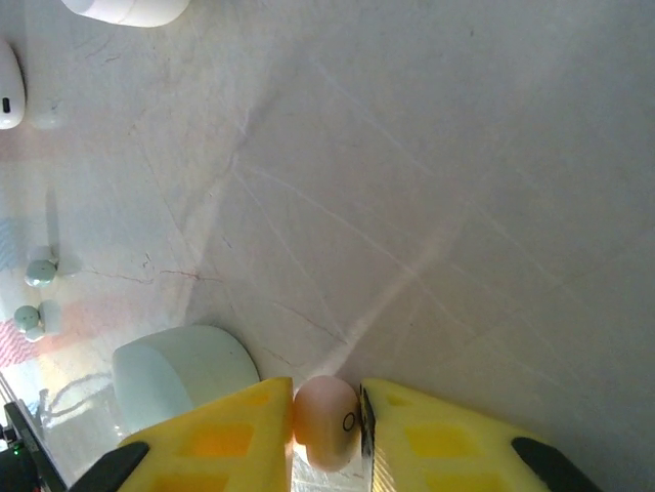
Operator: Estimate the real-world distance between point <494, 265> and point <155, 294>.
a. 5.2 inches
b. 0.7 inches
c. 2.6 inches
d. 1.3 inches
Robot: a.
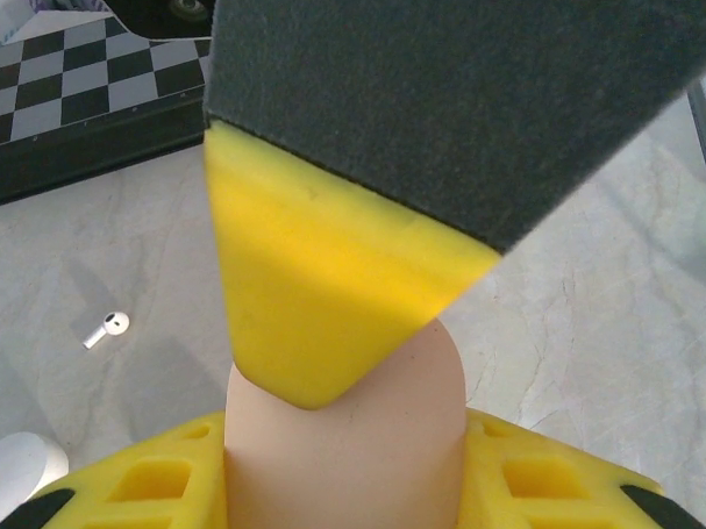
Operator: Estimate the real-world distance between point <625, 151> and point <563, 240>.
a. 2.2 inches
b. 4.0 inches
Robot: b.
